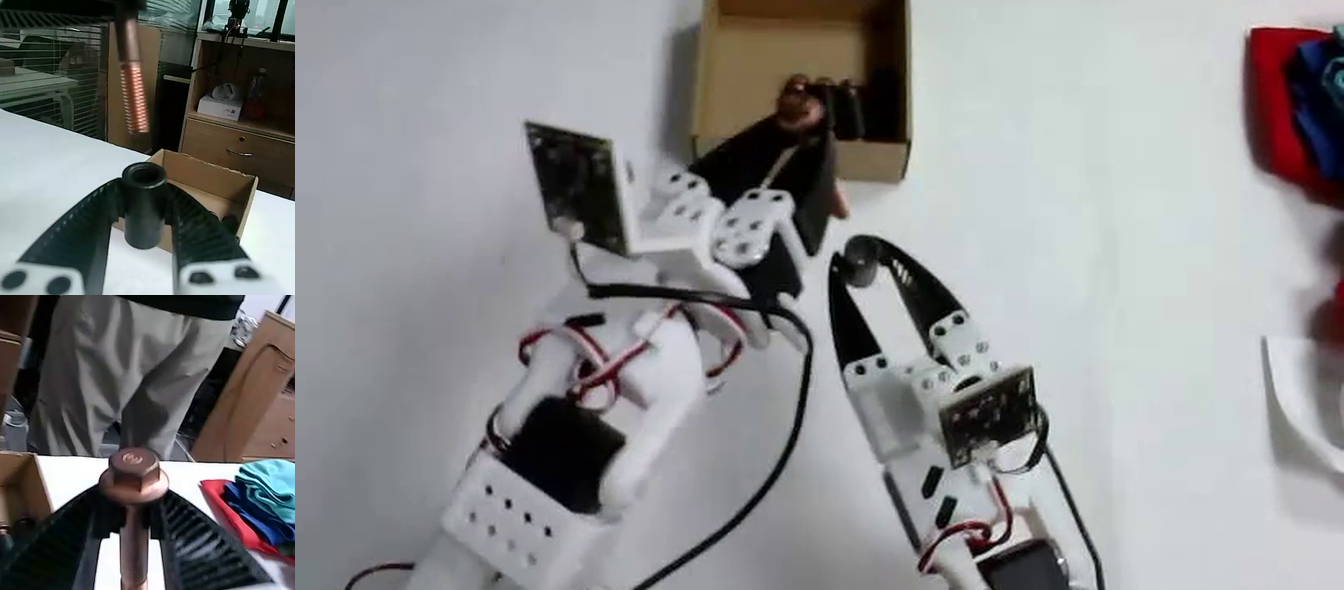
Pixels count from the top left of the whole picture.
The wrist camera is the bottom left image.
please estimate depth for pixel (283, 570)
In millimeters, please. It's 512 millimeters away.
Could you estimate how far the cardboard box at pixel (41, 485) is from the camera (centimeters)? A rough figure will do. It's about 40 centimeters away.
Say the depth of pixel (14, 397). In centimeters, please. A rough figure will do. Roughly 207 centimeters from the viewpoint.
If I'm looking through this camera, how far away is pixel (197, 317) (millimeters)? Estimated at 801 millimeters.
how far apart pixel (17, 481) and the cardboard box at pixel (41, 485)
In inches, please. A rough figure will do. Roughly 2 inches in a straight line.
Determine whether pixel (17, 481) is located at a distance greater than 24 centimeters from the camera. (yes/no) Yes
